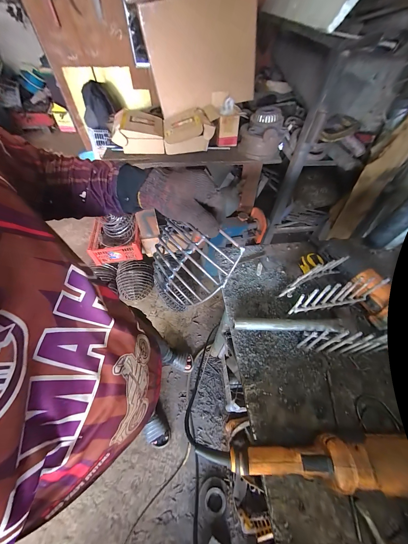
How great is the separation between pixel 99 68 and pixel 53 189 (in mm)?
1951

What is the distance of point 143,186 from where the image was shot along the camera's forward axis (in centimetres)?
29.5

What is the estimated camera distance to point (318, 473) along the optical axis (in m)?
0.270

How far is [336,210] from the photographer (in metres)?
1.074

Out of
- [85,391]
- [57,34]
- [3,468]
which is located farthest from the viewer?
[57,34]

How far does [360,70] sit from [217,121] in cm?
72.1

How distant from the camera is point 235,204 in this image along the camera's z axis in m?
1.255

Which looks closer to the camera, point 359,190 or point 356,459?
point 356,459

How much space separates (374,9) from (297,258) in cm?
88.0

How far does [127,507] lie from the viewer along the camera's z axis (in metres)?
0.869

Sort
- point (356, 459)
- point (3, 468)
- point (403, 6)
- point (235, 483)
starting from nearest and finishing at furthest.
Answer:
point (3, 468) → point (356, 459) → point (403, 6) → point (235, 483)

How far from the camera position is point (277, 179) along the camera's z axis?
4.821ft

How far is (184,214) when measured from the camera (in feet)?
0.976

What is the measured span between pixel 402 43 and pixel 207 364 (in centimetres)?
145.2

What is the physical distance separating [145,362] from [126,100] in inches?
83.65

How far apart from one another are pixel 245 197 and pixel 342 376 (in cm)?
113.9

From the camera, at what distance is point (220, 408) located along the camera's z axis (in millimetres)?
1070

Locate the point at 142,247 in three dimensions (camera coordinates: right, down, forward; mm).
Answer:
(-440, -173, 1469)

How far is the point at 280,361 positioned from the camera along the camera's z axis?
38.6 centimetres

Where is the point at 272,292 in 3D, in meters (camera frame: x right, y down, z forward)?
(0.157, 0.047, 0.465)

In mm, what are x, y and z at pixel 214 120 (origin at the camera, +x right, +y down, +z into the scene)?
(52, -787, 1060)

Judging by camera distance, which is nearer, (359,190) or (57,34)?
(359,190)

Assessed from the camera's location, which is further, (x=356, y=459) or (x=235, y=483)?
(x=235, y=483)
